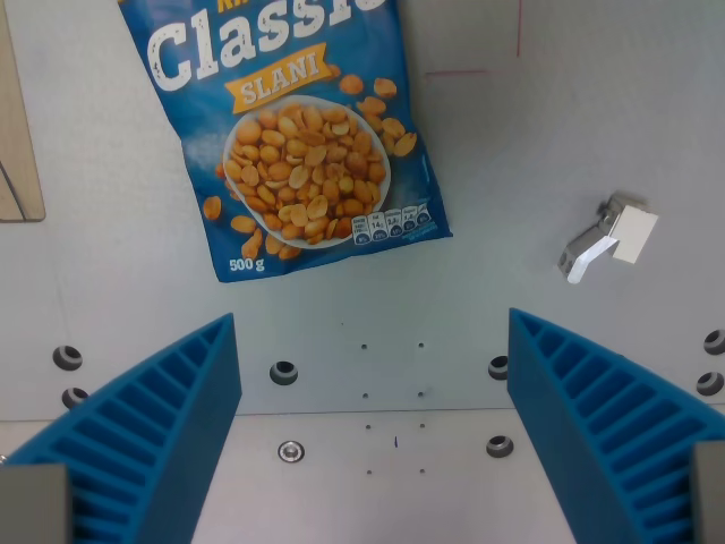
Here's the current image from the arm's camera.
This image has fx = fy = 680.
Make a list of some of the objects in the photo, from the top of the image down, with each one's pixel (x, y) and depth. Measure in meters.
blue peanut bag: [303, 147], 0.363 m
wooden board: [20, 196], 0.405 m
metal hinge: [625, 223], 0.398 m

